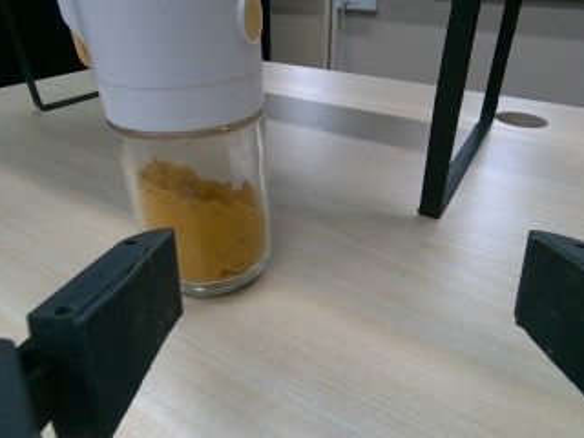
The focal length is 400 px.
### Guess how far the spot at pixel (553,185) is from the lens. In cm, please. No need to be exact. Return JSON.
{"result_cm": 30}

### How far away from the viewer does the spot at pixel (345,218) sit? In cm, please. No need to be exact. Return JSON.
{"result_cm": 26}

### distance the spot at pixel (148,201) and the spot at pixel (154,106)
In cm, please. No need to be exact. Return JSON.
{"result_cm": 4}

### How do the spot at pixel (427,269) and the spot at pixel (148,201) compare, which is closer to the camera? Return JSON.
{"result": "spot at pixel (148,201)"}

